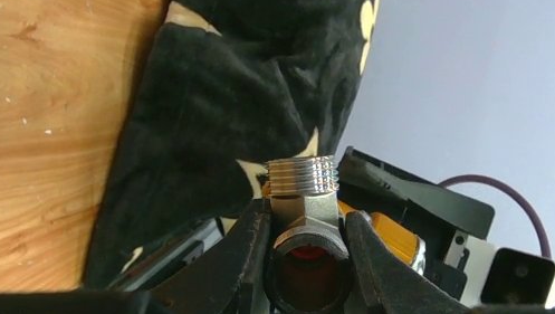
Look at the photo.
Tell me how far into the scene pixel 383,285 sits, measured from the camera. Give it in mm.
83 mm
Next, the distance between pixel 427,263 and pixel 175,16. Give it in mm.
342 mm
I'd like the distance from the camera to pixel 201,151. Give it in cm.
44.6 cm
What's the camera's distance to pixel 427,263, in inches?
11.2 in
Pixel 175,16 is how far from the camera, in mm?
484 mm
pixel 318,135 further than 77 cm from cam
no
